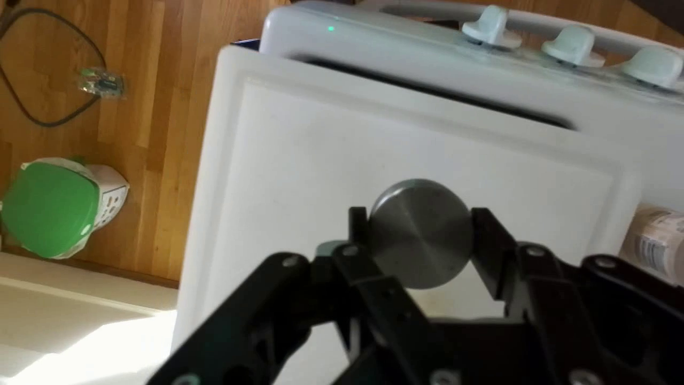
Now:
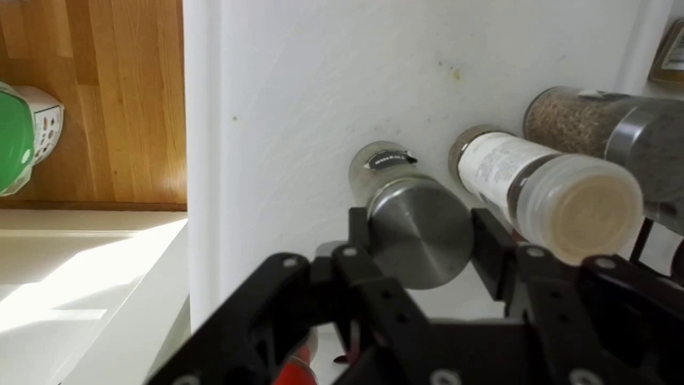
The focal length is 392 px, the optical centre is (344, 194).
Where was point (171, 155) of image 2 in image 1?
hidden
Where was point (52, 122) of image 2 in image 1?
[116, 199]
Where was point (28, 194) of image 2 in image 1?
[79, 256]
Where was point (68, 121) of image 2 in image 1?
[130, 198]
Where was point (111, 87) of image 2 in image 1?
[171, 177]
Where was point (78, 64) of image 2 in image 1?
[150, 154]
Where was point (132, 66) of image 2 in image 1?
[193, 162]
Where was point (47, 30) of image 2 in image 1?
[133, 124]
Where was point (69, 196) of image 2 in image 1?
[113, 262]
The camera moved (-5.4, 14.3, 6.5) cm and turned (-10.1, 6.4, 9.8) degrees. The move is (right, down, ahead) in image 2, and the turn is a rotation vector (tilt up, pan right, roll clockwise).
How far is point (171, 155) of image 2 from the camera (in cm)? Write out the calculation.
In image 1: hidden, so can't triangulate
Depth by eye: about 121.8 cm
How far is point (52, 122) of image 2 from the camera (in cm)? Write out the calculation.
In image 1: (116, 199)
Lens distortion: small
Without the rotation = (116, 199) rotated by (10.1, -6.4, -9.8) degrees = (50, 174)
Parallax in y = 174 - 122 = 52 px
Pixels from centre = 174 - 194 = -20 px
Depth = (focal length * move down - pixels from centre * move ahead) / parallax = (392 * 14.3 - (-20) * 6.5) / 52 = (5605.6 - (-130)) / 52 = 5735.6 / 52 = 110.3 cm
